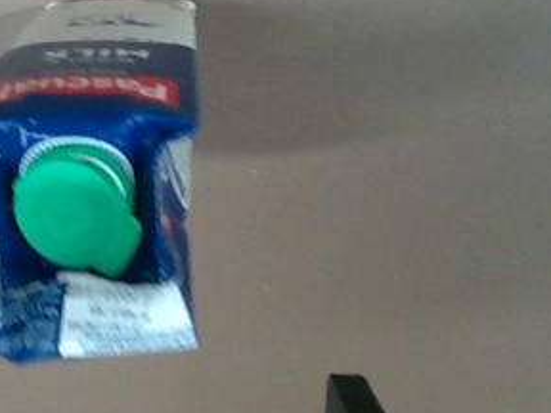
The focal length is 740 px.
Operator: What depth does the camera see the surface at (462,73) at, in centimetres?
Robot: 39.9 cm
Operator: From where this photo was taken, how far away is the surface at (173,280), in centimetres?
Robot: 20.1 cm
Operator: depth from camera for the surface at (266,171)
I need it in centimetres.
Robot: 40.7 cm
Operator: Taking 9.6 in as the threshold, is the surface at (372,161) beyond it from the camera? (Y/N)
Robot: Y
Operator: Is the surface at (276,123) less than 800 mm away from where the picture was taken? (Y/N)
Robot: Y
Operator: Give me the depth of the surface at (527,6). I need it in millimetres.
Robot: 389 mm
